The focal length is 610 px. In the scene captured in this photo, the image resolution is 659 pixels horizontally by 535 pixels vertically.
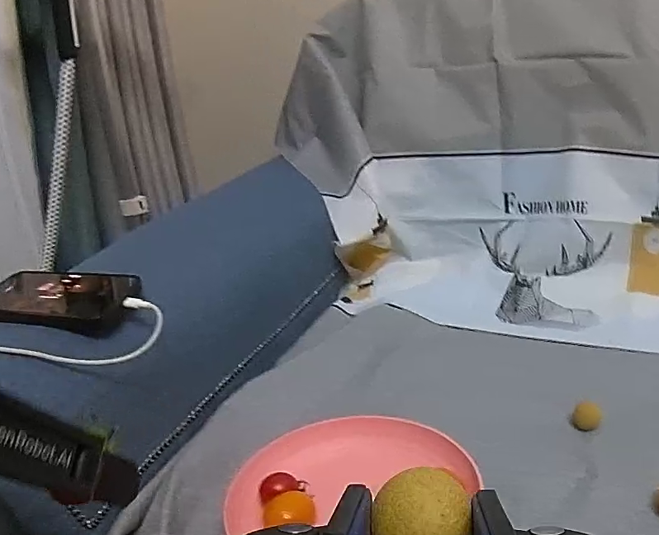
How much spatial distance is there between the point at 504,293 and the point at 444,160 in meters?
0.201

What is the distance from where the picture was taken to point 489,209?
0.818 meters

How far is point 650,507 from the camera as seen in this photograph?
39.9 centimetres

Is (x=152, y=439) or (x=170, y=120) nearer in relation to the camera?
(x=152, y=439)

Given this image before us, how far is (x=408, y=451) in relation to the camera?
1.643 feet

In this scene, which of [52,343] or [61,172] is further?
[61,172]

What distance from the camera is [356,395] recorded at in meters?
0.598

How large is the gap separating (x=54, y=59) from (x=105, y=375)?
0.707 m

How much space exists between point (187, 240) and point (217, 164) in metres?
0.650

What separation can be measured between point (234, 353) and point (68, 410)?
0.215 meters

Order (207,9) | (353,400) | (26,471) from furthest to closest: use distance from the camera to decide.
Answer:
(207,9) > (353,400) > (26,471)

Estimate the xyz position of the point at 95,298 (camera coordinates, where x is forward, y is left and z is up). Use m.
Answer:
(0.501, 0.200, -0.021)

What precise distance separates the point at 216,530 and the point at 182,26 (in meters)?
1.037

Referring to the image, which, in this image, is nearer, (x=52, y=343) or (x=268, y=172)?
(x=52, y=343)

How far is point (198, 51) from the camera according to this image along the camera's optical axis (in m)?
1.185

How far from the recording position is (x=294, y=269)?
2.388 ft

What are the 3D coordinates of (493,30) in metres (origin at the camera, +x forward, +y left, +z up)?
(0.762, -0.205, 0.320)

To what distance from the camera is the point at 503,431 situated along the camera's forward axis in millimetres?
524

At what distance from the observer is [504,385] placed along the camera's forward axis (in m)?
0.585

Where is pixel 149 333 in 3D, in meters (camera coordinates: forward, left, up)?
(0.509, 0.153, -0.052)

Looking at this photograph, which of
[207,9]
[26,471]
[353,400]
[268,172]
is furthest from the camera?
[207,9]

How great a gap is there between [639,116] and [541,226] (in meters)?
0.195

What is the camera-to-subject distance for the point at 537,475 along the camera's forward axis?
0.461 m
